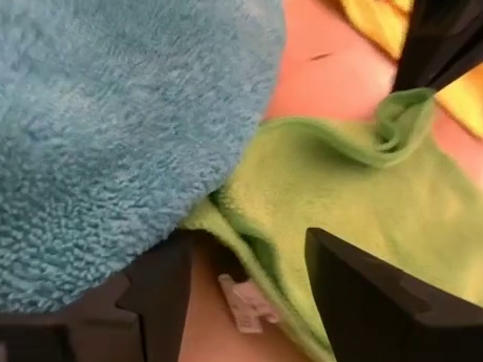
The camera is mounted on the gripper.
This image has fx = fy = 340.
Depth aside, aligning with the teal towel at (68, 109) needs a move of 1.8 inches left and 1.8 inches up.
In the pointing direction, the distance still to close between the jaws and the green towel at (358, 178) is 2.8 inches.
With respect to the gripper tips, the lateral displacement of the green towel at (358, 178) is 2.6 inches right.
